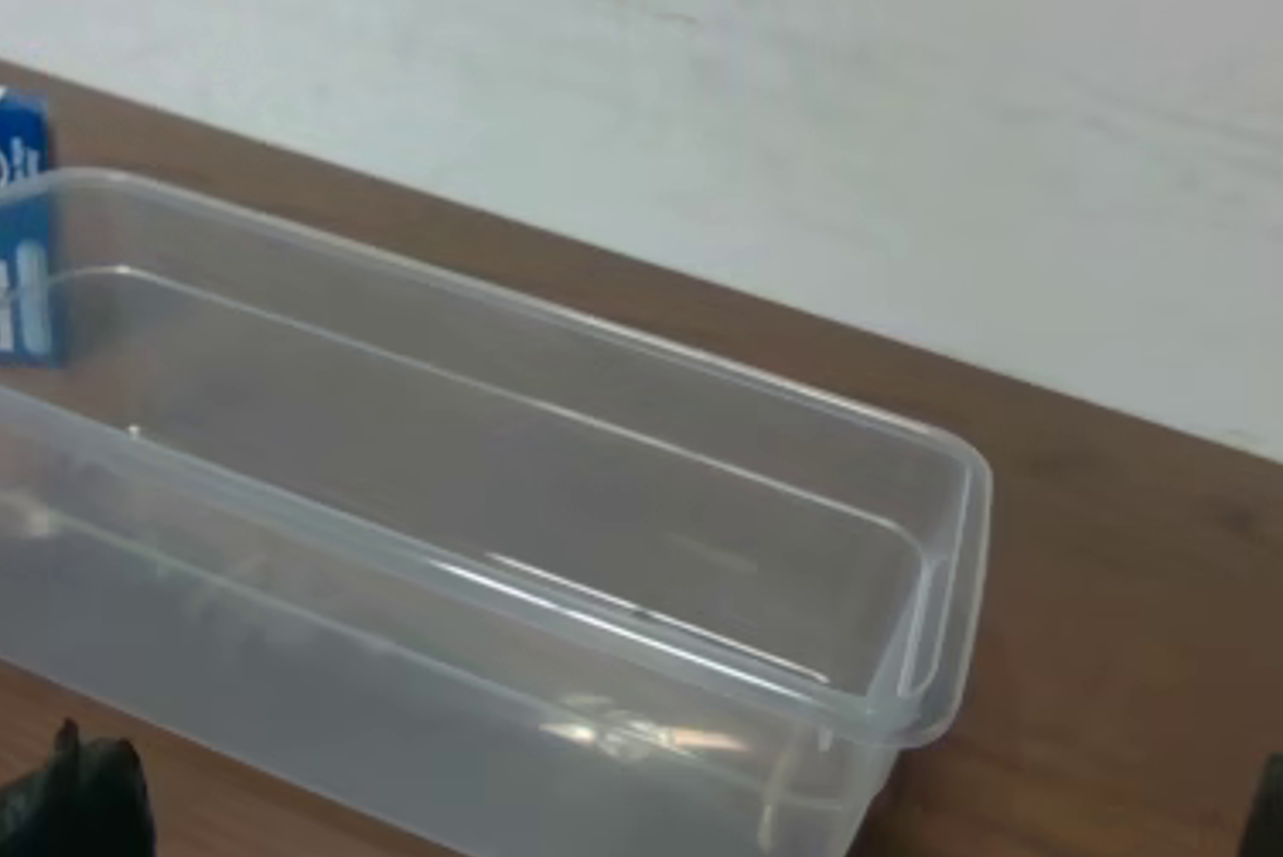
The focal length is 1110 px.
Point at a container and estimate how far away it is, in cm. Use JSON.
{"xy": [213, 561], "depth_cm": 26.1}
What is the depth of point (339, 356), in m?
0.373
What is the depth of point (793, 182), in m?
0.604
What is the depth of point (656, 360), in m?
0.332
